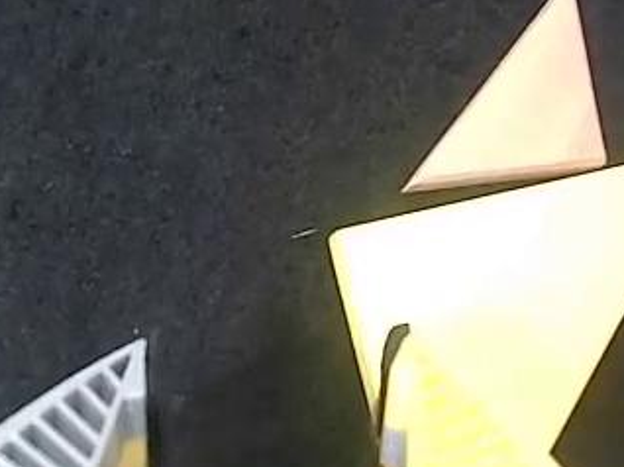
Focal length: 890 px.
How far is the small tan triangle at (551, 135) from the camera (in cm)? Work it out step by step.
Actual span: about 2.5 cm
Endpoints: (484, 83), (594, 168)
Span in pixels = sqrt((594 - 484)^2 + (168 - 83)^2) = 139 px
Distance from the camera = focal length * actual span / span in pixels = 890 * 2.5 / 139 = 16.0 cm
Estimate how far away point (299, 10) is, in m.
0.16
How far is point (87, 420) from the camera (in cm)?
11.3
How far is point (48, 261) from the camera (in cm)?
15.2
